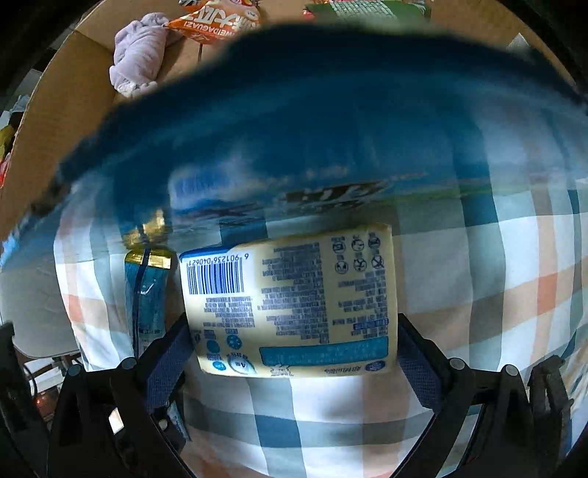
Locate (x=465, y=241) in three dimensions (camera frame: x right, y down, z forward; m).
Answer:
(0.084, -0.004, 0.087)

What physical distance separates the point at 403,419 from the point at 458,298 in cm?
7.6

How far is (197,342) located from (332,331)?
0.200 ft

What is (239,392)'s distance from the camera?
109 mm

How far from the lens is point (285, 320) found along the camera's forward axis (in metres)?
0.083

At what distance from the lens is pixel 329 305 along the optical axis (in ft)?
0.263

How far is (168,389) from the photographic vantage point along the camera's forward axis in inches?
2.66

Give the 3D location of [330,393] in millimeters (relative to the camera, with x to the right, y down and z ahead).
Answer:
(20, 76, 101)

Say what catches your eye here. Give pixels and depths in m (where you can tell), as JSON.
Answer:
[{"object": "pale yellow tissue pack", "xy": [290, 298], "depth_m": 0.083}, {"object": "cardboard box", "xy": [66, 92]}, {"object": "blue snack packet", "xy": [146, 294], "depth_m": 0.104}, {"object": "orange snack bag", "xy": [213, 22]}]

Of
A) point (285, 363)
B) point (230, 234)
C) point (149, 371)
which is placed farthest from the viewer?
point (230, 234)

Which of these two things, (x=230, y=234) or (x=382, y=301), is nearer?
(x=382, y=301)

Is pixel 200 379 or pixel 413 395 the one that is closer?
pixel 413 395

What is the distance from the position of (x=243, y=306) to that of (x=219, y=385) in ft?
0.220

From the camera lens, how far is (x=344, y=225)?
0.101 metres

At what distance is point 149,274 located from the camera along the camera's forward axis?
104mm

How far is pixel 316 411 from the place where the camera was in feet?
0.337

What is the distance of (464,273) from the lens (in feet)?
0.289

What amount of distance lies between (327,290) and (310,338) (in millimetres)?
20
